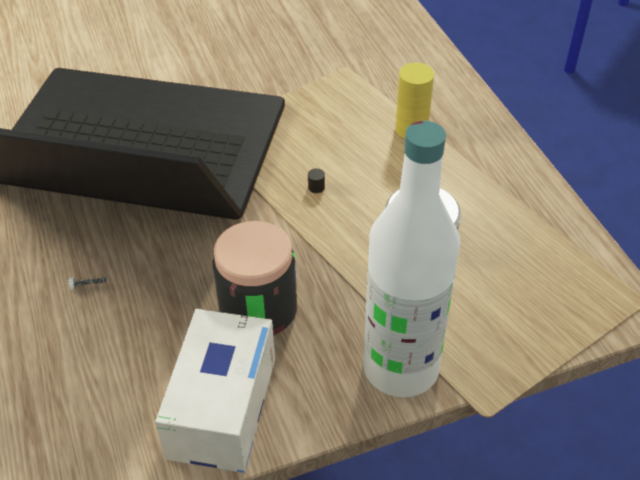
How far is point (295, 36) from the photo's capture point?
126.1 centimetres

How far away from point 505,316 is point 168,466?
14.68 inches

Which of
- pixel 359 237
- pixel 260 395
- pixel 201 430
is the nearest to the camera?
pixel 201 430

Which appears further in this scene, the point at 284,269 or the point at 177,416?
the point at 284,269

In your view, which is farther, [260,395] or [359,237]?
[359,237]

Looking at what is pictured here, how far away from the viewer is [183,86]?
1.16 meters

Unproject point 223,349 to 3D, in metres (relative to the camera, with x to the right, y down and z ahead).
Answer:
(-0.089, 0.101, 0.808)

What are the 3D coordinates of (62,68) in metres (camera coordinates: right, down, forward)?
(-0.350, -0.233, 1.190)

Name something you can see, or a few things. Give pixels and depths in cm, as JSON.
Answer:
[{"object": "cap", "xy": [316, 180], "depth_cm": 102.3}, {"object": "jar", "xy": [256, 273], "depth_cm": 82.9}]

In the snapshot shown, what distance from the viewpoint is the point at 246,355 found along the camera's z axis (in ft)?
2.64

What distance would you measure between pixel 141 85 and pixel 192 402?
0.54 meters

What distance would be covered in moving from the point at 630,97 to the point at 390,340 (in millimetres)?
1671

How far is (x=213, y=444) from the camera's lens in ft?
2.52

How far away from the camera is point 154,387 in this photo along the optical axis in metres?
0.86

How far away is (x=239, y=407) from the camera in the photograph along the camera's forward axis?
0.77 m

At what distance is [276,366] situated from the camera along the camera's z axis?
876mm

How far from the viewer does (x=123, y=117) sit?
1.12 m

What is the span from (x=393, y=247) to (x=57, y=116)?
59.5 cm
